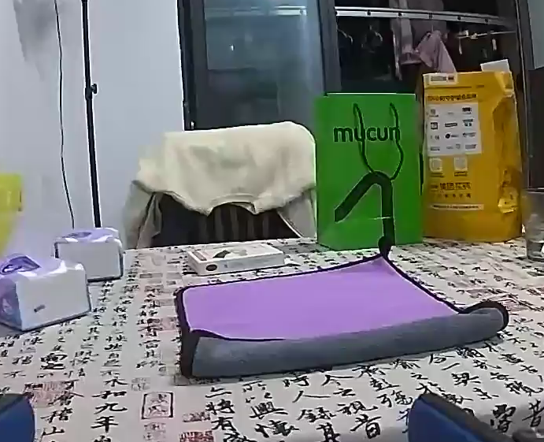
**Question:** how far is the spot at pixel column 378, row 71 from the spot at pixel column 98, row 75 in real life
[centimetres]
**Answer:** 187.0 cm

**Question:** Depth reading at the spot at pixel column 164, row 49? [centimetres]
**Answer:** 227.2 cm

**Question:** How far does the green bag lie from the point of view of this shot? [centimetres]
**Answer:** 99.6 cm

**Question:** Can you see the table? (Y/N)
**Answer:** Y

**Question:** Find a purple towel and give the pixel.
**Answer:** column 305, row 299

